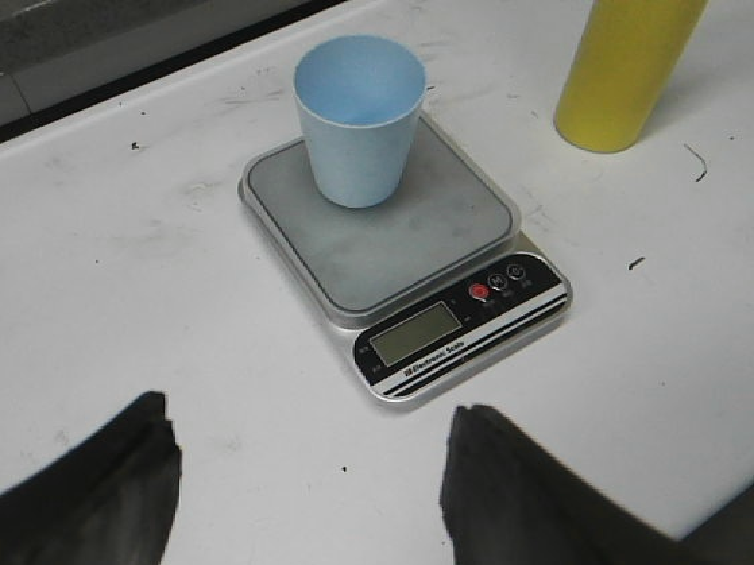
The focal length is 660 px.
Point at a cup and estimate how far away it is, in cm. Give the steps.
Position in the image: (359, 84)
Opposite edges: (360, 35), (360, 206)
Apparent size = 206 − 35 = 171 px
Actual size ≈ 10.0 cm
Depth = focal length × actual size ÷ apparent size = 660 × 10.0 ÷ 171 = 38.6 cm
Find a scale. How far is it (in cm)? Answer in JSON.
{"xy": [428, 282], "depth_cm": 40.0}
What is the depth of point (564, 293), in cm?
40.8
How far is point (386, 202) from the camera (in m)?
0.427
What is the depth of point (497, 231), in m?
0.416
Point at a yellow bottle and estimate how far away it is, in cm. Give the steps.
Position in the image: (633, 43)
Opposite edges: (580, 42), (664, 84)
Apparent size = √((664 − 580)² + (84 − 42)²) = 94 px
Actual size ≈ 6.3 cm
Depth = focal length × actual size ÷ apparent size = 660 × 6.3 ÷ 94 = 44.2 cm
